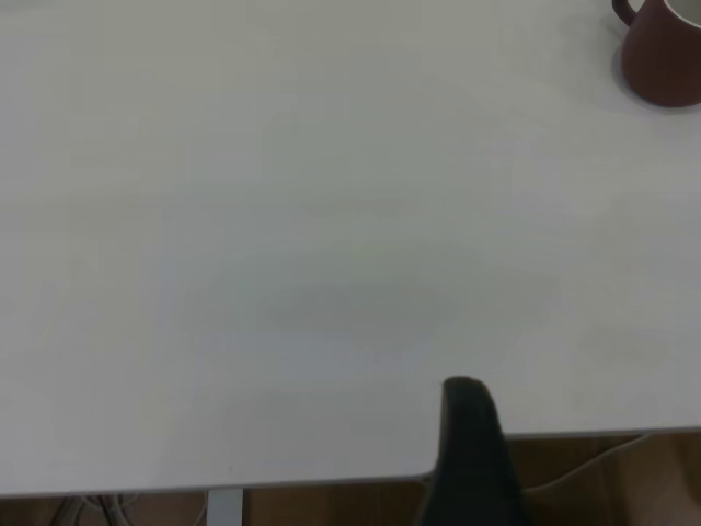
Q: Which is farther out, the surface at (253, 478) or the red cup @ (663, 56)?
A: the red cup @ (663, 56)
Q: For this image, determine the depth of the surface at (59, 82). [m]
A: 0.579 m
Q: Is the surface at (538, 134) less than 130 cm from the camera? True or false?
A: true
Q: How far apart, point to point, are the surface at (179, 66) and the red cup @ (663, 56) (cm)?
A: 39.9 cm
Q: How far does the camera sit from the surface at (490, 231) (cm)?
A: 52.4 cm
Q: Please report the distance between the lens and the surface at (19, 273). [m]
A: 0.508 m
